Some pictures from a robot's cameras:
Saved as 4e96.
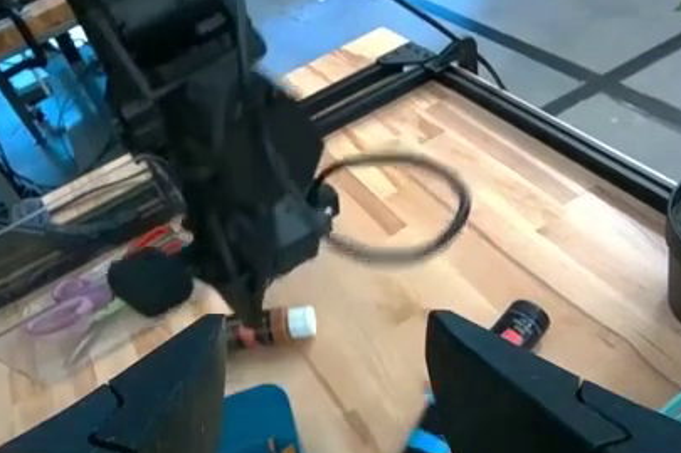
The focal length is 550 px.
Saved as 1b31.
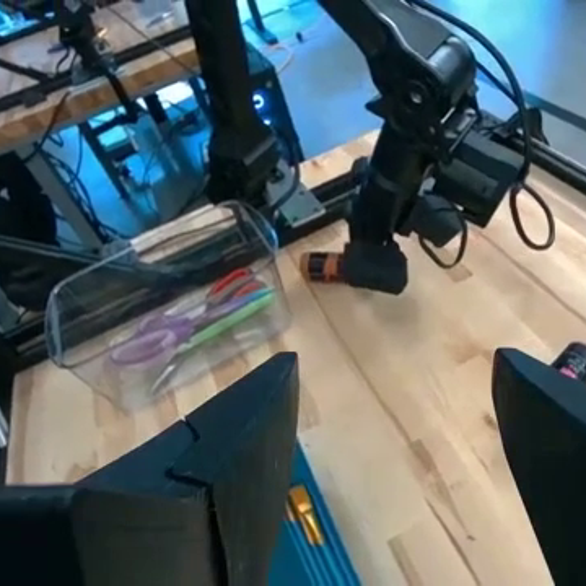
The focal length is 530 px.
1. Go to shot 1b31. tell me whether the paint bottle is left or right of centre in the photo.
Right.
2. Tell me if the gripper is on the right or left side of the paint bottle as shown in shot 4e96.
Left.
